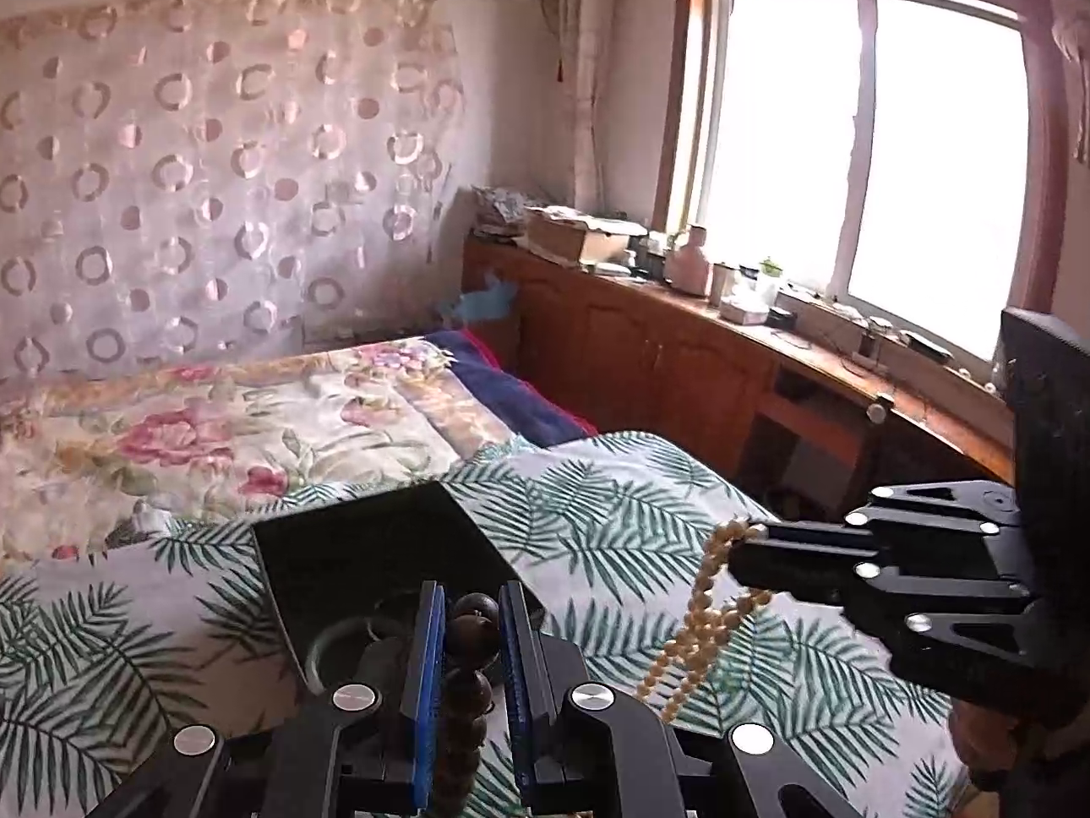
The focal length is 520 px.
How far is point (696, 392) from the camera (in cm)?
142.6
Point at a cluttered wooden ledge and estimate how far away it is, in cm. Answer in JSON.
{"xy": [809, 413], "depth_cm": 113.3}
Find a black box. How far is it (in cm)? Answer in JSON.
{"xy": [348, 565], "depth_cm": 32.6}
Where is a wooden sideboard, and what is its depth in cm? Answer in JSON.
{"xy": [630, 356], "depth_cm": 160.6}
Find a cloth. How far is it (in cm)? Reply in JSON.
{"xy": [90, 657], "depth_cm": 24.4}
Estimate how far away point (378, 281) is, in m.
2.078
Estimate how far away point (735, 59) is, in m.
1.337
